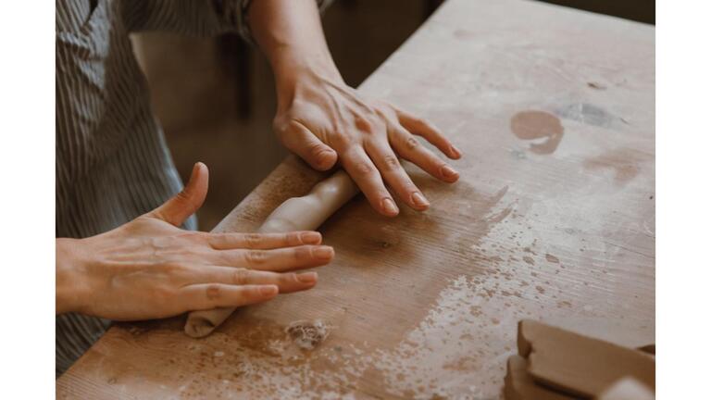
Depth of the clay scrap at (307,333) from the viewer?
71.5 cm
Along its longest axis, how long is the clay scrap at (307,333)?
2.7 cm
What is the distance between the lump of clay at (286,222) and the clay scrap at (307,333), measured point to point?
9.5 cm
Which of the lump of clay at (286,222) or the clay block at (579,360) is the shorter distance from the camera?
The clay block
